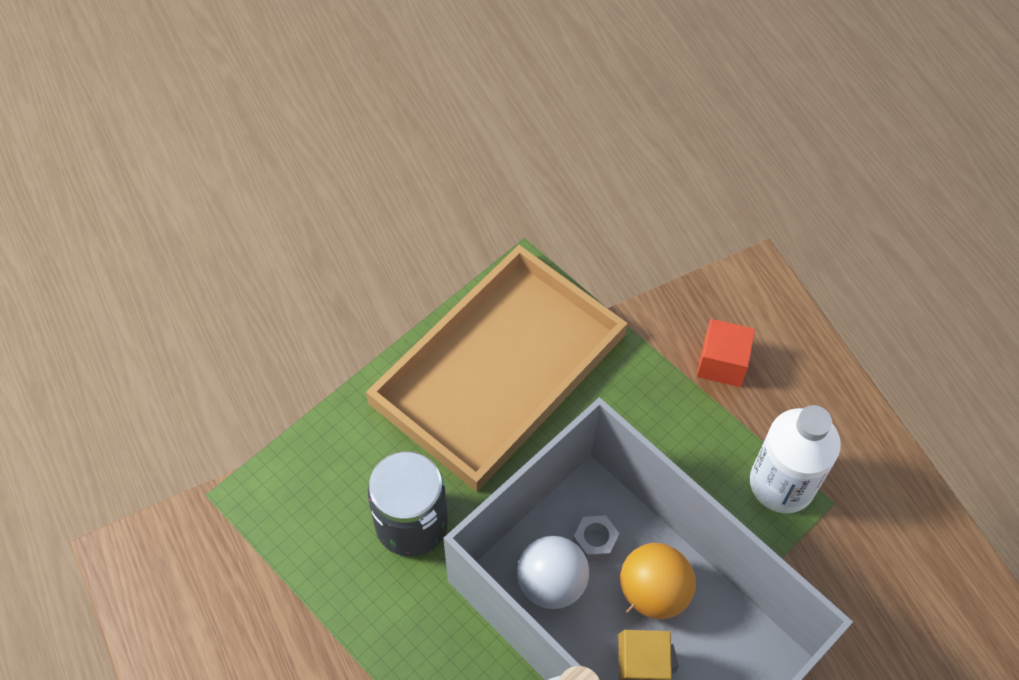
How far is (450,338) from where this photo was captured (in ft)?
4.341

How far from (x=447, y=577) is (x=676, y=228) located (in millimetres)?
1458

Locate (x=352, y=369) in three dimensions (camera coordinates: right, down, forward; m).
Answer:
(-0.300, 0.055, 2.353)

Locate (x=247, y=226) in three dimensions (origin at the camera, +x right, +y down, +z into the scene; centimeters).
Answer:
(-53.4, -23.1, 251.2)

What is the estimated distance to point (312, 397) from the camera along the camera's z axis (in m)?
2.322

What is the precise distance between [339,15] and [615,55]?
2.076 feet

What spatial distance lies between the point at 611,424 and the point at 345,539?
0.942 feet

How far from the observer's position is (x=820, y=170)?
2.598m

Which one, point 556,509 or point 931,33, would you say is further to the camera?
point 931,33

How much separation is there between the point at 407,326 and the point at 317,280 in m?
0.211

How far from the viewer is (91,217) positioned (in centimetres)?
251.8

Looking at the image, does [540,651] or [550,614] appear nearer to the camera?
[540,651]

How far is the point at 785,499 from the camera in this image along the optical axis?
1.204 m

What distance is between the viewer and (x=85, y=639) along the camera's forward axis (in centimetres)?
209.2

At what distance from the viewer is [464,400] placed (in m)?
1.287

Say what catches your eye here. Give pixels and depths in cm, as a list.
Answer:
- ball (552, 572): 111.3 cm

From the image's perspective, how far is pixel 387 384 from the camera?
50.25 inches

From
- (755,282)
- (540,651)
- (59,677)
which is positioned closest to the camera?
(540,651)
